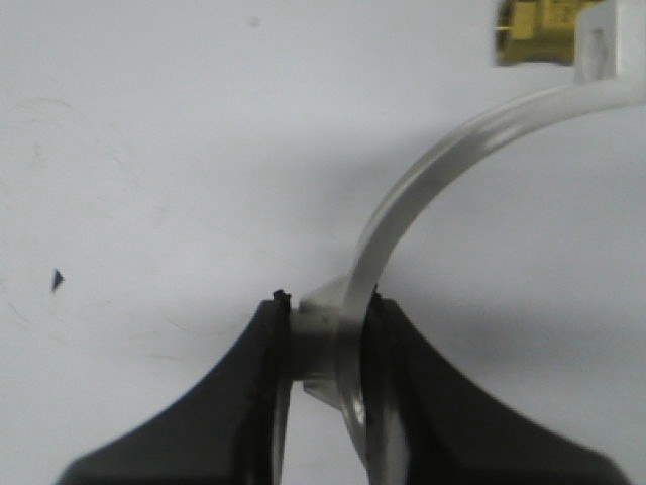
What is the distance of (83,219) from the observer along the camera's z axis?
21.5 centimetres

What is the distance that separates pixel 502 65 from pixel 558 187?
54 mm

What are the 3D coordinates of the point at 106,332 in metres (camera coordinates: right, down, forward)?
(-0.094, 0.049, 0.216)

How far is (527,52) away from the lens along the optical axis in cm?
19.1

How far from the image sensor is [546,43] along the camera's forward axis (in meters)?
0.18

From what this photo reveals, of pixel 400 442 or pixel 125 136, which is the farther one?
pixel 125 136

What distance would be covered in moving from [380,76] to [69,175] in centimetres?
13.9

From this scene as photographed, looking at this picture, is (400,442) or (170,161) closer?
(400,442)

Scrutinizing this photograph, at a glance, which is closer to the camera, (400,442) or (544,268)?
(400,442)

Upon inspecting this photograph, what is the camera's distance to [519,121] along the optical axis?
0.11 meters

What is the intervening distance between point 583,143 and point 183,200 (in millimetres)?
166

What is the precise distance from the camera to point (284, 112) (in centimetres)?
20.8

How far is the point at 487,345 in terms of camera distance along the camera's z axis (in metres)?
0.20

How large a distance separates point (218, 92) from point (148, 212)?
0.06 m

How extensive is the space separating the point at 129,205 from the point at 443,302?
139mm

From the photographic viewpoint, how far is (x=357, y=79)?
0.675 feet

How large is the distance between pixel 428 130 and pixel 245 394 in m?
0.15

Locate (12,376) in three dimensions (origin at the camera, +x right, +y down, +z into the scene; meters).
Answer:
(-0.137, 0.069, 0.219)

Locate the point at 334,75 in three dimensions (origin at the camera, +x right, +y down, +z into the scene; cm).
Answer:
(0.4, -6.0, 20.6)

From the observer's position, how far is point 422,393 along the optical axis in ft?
0.26

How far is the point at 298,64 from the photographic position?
0.21 meters
